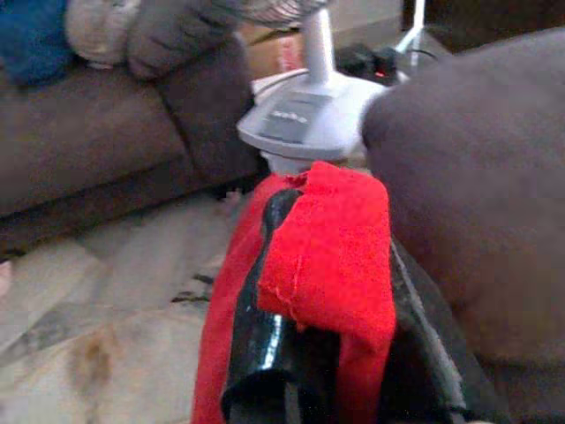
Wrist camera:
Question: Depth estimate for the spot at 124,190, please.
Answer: approx. 95 cm

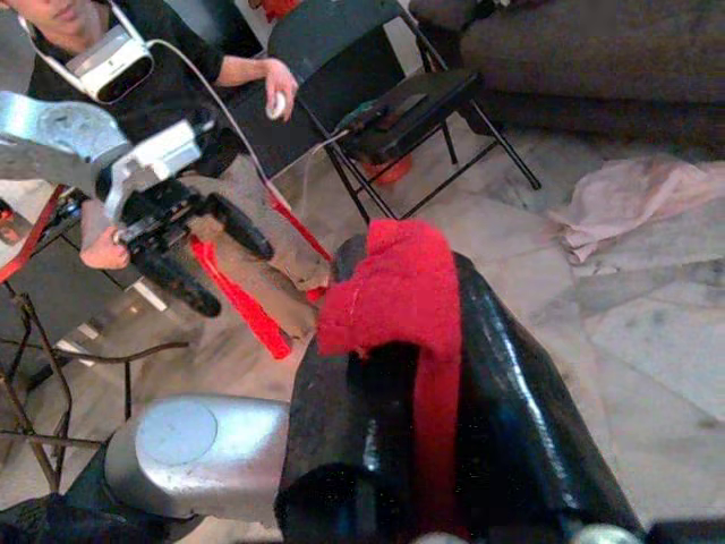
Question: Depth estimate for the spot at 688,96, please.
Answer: approx. 94 cm

